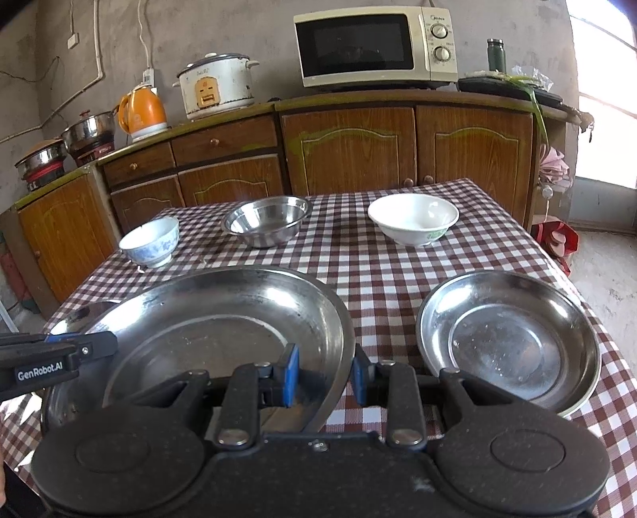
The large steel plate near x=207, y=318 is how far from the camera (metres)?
Roughly 0.199 m
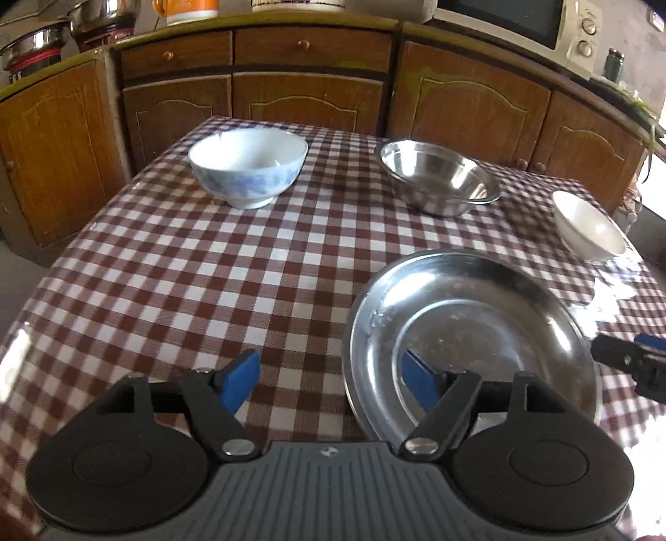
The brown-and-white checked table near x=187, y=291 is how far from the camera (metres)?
Roughly 0.242 m
